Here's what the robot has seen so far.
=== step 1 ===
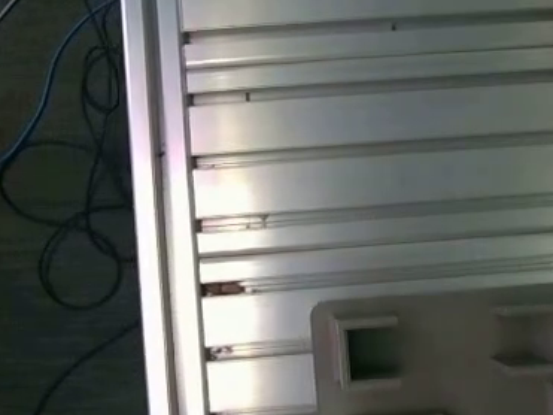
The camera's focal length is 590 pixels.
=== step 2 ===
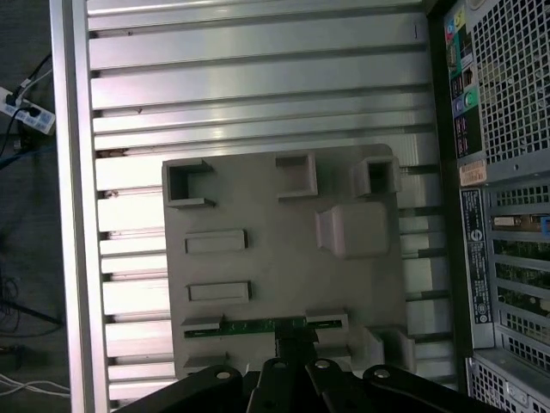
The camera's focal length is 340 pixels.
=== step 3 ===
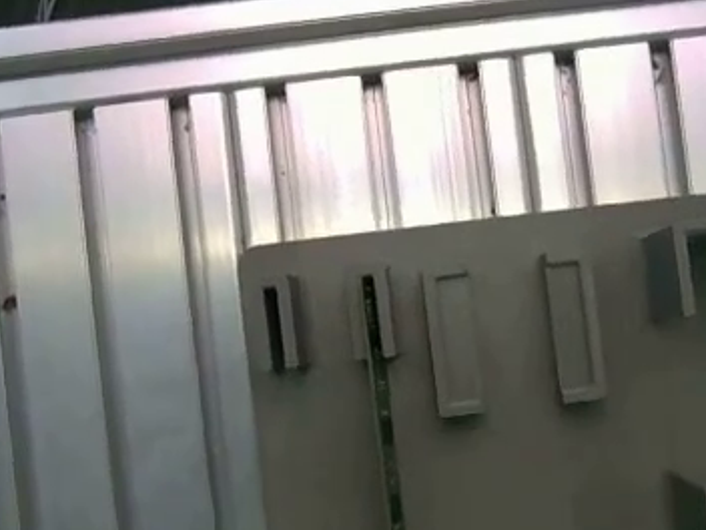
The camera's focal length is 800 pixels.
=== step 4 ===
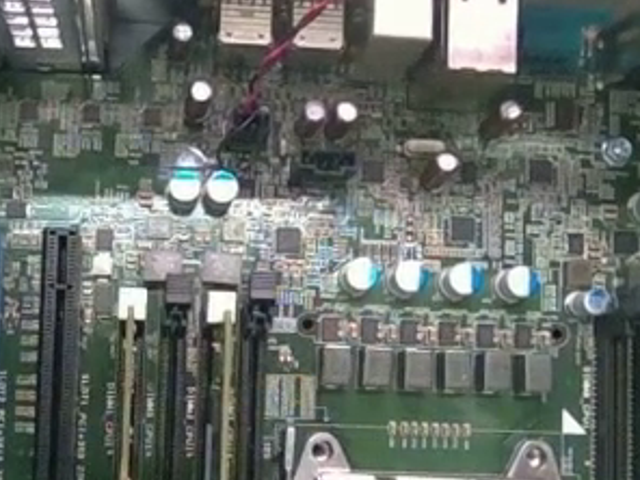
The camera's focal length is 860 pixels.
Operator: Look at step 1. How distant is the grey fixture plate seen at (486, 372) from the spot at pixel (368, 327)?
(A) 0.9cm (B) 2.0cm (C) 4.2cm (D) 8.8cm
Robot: (D) 8.8cm
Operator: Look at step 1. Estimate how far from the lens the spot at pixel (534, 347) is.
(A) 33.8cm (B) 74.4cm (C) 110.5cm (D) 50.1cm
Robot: (A) 33.8cm
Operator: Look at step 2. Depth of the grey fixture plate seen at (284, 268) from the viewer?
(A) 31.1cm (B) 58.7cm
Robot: (A) 31.1cm
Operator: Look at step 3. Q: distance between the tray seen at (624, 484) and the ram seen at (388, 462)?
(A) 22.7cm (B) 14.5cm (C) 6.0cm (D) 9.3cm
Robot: (D) 9.3cm
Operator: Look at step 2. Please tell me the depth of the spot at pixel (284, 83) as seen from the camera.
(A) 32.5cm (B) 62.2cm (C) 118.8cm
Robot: (A) 32.5cm
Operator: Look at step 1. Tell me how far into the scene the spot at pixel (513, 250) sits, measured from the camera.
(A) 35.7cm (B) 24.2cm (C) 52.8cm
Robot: (A) 35.7cm
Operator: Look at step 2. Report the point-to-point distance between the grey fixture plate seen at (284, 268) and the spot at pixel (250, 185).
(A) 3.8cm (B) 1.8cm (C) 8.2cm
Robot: (C) 8.2cm
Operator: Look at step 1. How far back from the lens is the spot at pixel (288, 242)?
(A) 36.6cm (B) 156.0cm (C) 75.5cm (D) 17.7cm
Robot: (A) 36.6cm
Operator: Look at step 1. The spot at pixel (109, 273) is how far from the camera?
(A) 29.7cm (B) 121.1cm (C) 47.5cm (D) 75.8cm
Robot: (B) 121.1cm
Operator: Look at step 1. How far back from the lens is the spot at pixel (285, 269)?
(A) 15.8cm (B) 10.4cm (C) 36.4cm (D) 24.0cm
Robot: (C) 36.4cm
